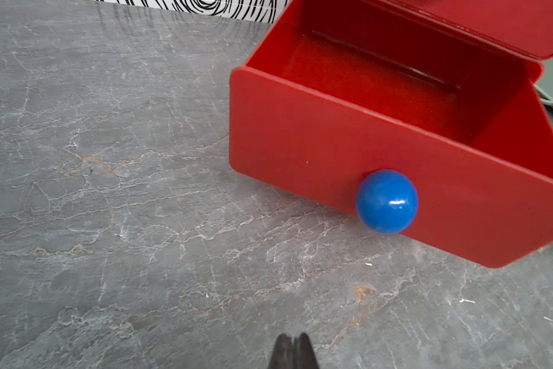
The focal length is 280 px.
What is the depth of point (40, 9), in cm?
36.0
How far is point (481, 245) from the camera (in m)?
0.16
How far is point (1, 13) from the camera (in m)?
0.34
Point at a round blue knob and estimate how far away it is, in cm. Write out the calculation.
Location: (388, 195)
Opposite edges: (356, 201), (417, 201)
Apparent size = 417 - 356 = 61 px
Actual size ≈ 2.8 cm
Depth = focal length * actual size / apparent size = 280 * 2.8 / 61 = 12.9 cm
